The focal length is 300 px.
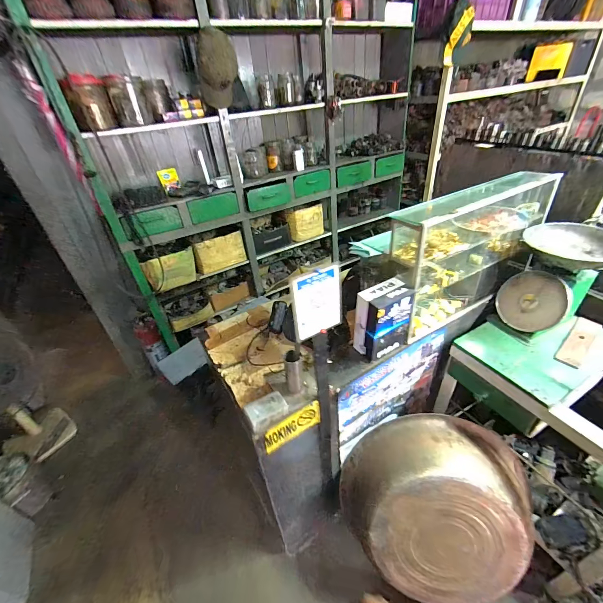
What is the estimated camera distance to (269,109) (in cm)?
160.9

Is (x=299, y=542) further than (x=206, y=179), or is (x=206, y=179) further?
(x=206, y=179)

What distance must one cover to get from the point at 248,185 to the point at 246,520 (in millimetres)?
1665

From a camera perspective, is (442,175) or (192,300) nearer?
(442,175)

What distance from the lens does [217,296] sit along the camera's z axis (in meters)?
1.972

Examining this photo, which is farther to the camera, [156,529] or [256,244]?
[256,244]

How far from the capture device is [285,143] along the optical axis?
1.938 m

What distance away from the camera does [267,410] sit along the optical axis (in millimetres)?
764

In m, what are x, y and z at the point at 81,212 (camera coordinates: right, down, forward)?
(-1.014, -0.412, 1.387)

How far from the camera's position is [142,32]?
1273mm

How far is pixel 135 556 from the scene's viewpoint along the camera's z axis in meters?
1.325

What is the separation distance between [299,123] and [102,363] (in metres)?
2.098

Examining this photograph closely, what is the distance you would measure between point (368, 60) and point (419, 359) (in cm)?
215.5

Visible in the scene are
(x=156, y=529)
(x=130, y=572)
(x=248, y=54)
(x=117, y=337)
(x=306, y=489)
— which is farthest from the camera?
(x=117, y=337)

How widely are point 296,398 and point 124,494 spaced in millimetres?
1334

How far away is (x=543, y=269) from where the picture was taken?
39.07 inches

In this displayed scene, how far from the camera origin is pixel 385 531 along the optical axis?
0.962 metres

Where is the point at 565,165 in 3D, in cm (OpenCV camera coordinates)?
(94.6, -48.9, 108.0)

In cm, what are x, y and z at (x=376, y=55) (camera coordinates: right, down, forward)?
(52.7, -171.9, 210.6)

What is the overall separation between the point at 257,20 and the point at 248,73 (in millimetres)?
224

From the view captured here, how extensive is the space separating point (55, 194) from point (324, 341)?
5.390 ft

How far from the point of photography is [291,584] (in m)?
1.207

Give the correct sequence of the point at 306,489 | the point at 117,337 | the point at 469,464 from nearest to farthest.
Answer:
the point at 469,464
the point at 306,489
the point at 117,337
